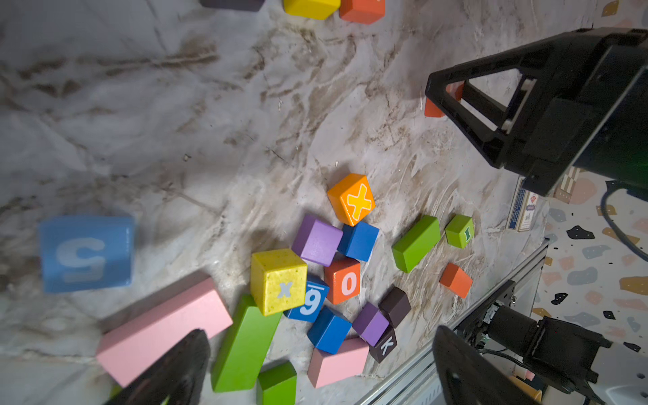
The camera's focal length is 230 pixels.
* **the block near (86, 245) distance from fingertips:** 11cm
